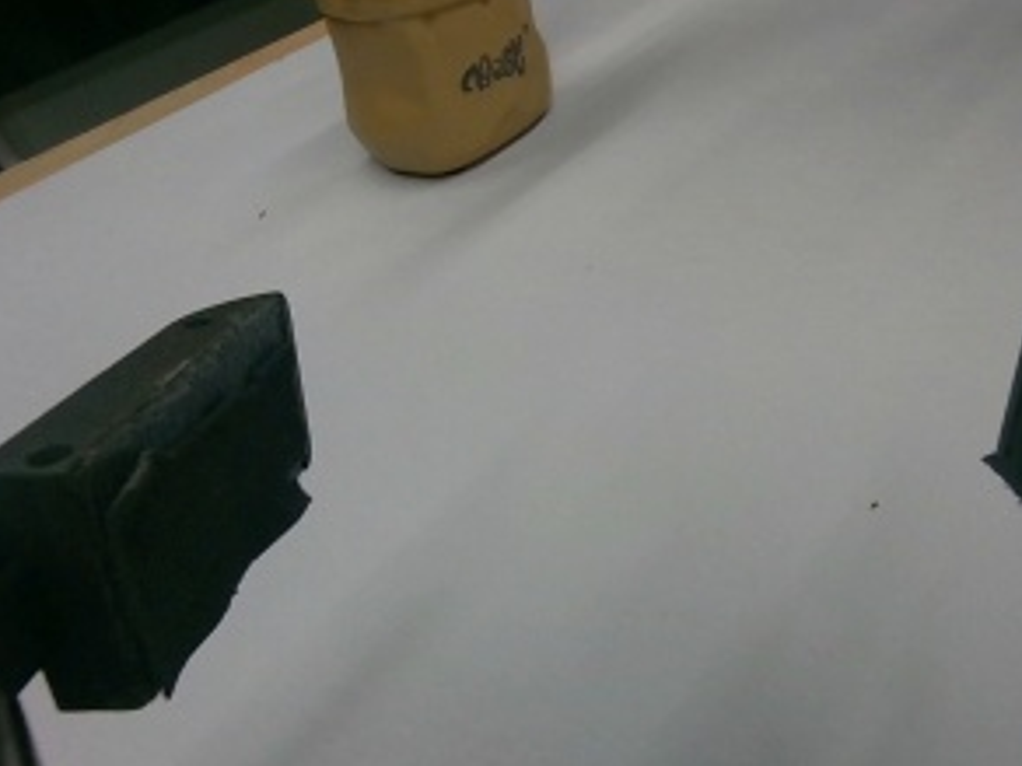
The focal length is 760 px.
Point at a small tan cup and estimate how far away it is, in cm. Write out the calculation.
Position in the image: (442, 50)
Edges: (341, 70), (533, 28)
Apparent size = sqrt((533 - 341)^2 + (70 - 28)^2) = 197 px
Actual size ≈ 7.3 cm
Distance from the camera = focal length * actual size / apparent size = 760 * 7.3 / 197 = 28.2 cm
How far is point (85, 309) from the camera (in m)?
0.268
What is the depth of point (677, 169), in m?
0.272
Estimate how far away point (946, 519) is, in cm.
15.6
